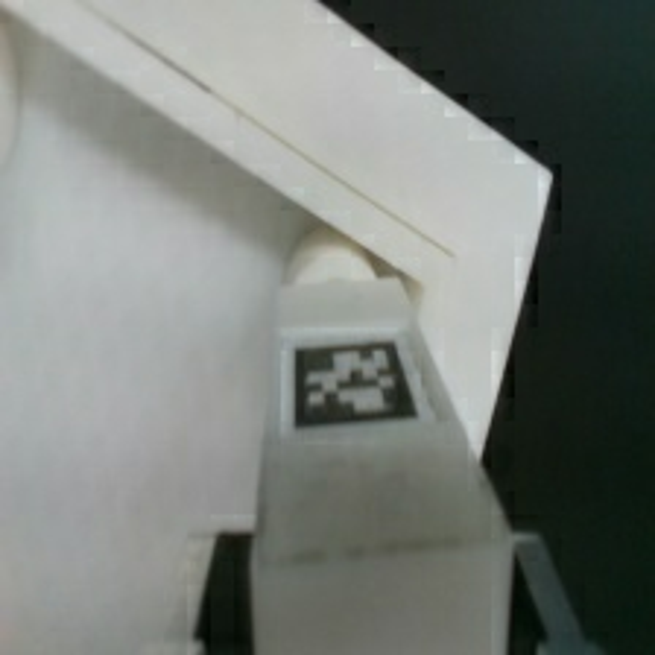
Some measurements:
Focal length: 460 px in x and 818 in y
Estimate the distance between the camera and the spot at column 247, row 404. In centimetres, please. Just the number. 15.3
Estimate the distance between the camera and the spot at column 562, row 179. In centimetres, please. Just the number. 15.0
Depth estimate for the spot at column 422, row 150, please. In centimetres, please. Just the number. 11.7
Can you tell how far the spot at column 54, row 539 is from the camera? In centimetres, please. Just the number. 15.6
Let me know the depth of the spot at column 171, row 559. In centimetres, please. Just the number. 15.9
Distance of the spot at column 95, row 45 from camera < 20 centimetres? yes
